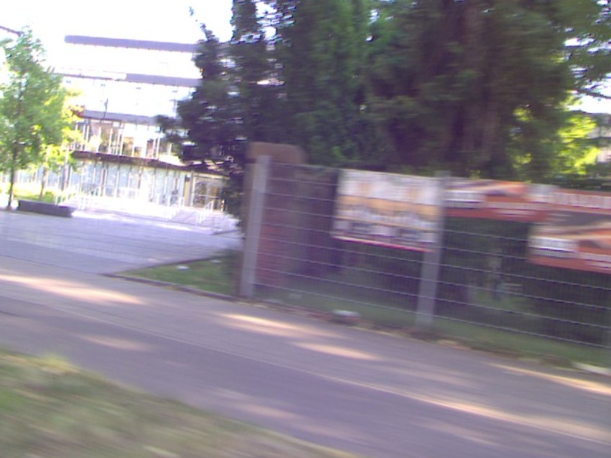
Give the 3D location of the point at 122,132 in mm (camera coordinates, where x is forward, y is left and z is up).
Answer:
(69727, 17188, 8760)

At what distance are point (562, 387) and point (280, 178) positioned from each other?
5185mm

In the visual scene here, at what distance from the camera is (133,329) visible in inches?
294

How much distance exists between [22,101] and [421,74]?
21093mm

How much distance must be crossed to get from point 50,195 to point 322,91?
4436 centimetres

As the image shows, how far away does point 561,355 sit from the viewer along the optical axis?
896cm

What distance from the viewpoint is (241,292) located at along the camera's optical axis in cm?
1070

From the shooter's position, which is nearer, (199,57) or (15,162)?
(199,57)

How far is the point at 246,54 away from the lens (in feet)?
56.1

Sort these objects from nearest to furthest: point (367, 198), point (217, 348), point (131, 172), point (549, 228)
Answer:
1. point (217, 348)
2. point (549, 228)
3. point (367, 198)
4. point (131, 172)

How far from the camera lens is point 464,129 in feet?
48.3

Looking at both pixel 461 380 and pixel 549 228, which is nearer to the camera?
pixel 461 380

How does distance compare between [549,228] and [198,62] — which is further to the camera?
[198,62]

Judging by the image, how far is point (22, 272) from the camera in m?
10.8

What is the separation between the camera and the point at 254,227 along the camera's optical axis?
10.5m

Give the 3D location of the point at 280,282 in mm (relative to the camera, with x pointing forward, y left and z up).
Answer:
(11578, 397, -786)

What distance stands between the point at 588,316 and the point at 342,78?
507 inches

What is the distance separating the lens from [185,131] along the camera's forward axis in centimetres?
1682

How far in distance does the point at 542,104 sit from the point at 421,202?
5.53m

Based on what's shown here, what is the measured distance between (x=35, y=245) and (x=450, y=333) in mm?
9574

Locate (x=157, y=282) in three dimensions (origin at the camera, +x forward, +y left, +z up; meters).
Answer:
(11.37, 2.25, -0.79)

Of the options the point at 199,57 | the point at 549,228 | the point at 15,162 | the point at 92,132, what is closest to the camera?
the point at 549,228

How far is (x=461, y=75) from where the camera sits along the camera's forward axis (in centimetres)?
1303
